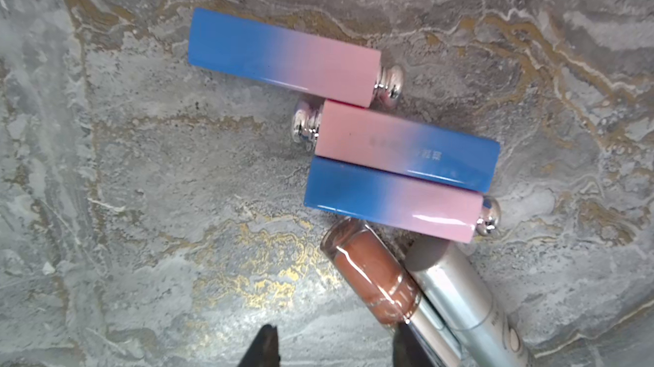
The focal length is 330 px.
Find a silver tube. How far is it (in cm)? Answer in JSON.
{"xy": [440, 266], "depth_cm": 13.2}
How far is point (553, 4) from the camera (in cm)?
13.3
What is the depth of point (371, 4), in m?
0.133
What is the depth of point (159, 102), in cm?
14.2
